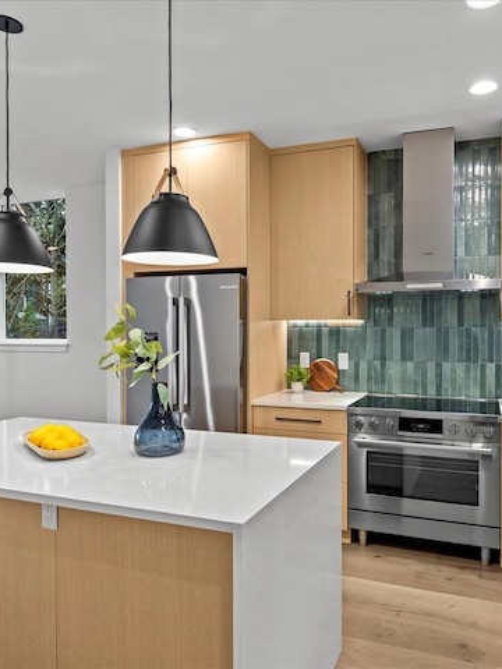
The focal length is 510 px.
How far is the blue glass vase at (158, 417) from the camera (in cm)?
190.1
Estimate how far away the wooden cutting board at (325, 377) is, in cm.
367.6
